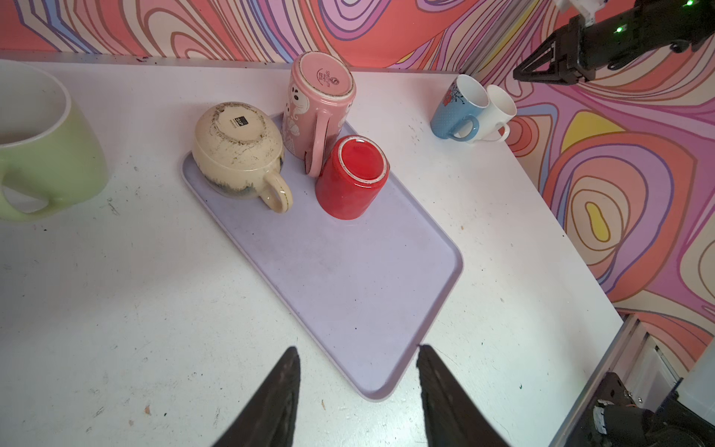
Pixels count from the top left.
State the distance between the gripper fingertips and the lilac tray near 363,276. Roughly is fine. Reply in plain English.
Roughly 264 millimeters.
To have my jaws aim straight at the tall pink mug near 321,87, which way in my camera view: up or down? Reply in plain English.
Up, in the camera frame.
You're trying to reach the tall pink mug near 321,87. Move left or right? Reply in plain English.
Left, as far as I can tell.
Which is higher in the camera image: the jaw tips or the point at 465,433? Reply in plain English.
The jaw tips are higher in the camera image.
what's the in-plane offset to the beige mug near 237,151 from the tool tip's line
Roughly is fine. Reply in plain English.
Translate 127 millimeters to the left and 29 millimeters up.
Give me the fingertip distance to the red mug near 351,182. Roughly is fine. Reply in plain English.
About 239 millimeters from the red mug near 351,182.
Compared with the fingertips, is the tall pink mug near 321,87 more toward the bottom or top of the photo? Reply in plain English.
The tall pink mug near 321,87 is closer to the top edge than the fingertips.
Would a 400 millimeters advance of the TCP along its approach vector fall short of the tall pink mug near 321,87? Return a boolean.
False
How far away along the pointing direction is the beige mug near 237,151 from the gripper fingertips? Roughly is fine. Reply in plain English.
About 208 millimeters, forward only.
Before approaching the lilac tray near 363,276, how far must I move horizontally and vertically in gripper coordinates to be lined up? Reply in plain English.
The in-plane displacement from the gripper axis to the lilac tray near 363,276 amounts to 9 millimeters to the right and 140 millimeters down.
